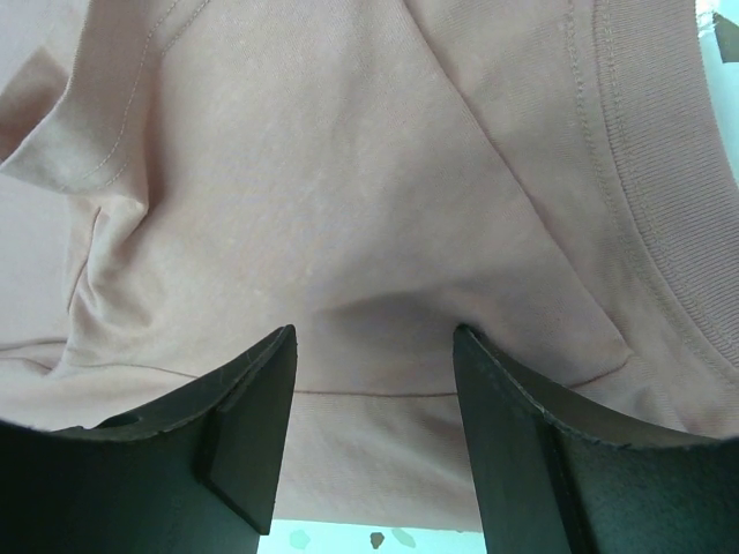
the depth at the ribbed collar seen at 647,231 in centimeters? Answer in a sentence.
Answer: I'd say 12.4 cm.
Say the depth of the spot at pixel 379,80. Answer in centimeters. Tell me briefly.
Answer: Depth: 13.7 cm.
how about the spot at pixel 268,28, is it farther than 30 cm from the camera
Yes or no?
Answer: no
